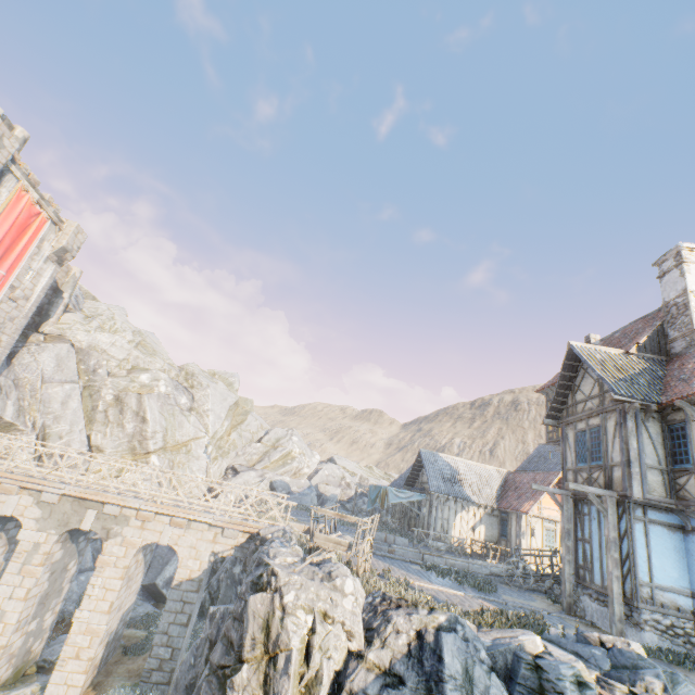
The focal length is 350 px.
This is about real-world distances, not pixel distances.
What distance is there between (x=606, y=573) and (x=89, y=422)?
33.9m

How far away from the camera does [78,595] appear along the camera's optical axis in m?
21.2

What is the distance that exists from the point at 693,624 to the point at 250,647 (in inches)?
478

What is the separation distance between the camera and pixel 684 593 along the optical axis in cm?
1020

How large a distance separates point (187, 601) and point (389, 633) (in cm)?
1120

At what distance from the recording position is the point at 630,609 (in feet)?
33.7

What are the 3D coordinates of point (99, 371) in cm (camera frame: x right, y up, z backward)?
(-2177, -214, -3048)

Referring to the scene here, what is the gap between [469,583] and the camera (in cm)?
1309

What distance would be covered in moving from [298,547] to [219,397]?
30807mm

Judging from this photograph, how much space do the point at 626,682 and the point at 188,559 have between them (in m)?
14.6

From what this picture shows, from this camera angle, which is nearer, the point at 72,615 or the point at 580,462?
the point at 580,462

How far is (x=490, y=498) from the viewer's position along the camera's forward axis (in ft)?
83.3

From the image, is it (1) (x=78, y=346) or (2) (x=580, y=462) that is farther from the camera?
(1) (x=78, y=346)

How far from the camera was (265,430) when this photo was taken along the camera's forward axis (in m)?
42.2

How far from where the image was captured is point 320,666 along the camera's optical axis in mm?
6738

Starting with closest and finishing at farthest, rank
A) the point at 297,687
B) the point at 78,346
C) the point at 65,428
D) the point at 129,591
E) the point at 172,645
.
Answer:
the point at 297,687, the point at 172,645, the point at 129,591, the point at 65,428, the point at 78,346

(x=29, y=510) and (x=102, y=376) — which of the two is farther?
(x=102, y=376)

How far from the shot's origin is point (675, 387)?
453 inches

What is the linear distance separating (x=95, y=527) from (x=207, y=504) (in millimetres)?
5157

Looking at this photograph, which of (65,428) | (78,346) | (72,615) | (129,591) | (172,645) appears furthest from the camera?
(78,346)

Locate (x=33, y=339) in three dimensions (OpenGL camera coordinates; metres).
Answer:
(-23.17, 0.60, -25.61)

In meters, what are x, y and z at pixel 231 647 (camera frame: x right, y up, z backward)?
(-2.81, -7.30, -8.45)

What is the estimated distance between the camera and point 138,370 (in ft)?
109
